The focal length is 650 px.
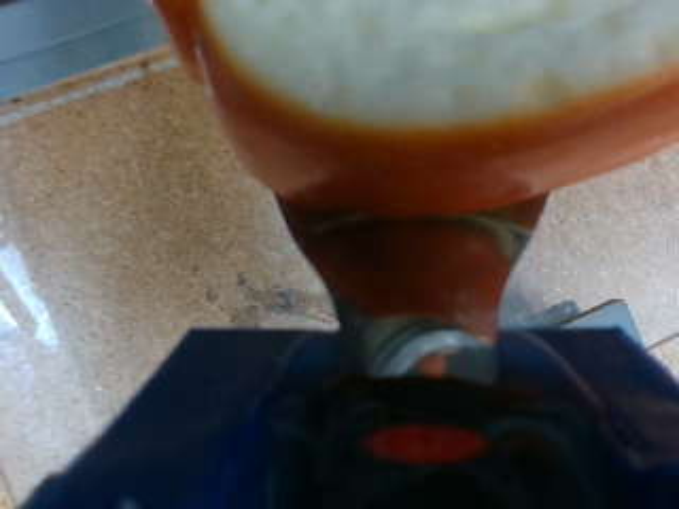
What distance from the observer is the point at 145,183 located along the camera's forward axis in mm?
253

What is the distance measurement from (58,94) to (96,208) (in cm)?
6.9

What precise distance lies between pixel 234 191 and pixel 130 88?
5.5cm

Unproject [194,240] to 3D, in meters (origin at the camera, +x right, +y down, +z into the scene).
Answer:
(-0.062, -0.005, 0.256)

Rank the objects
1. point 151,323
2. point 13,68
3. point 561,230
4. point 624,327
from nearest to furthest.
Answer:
point 13,68
point 624,327
point 151,323
point 561,230

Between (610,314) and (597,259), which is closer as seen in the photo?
(610,314)

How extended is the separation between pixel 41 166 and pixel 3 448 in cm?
10.7

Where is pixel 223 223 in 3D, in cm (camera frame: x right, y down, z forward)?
(-5.0, -1.2, 25.8)

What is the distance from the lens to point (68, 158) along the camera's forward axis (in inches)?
9.74

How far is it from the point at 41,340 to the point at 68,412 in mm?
29

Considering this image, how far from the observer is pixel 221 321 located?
25.9 centimetres

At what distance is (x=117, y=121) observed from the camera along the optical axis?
25.1cm

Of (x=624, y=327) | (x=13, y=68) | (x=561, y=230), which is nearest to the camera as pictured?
(x=13, y=68)

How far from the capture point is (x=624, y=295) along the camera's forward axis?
292mm

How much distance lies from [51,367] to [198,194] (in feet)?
0.281

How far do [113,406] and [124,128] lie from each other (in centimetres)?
10.7

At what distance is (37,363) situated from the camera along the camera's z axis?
24.6cm

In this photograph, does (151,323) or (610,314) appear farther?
(151,323)

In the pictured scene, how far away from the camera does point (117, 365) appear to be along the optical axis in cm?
25.1

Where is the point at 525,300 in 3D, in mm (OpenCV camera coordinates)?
(76, 20, 283)

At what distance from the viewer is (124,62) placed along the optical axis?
0.189 metres

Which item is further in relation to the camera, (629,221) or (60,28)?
(629,221)

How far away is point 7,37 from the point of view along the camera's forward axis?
178mm
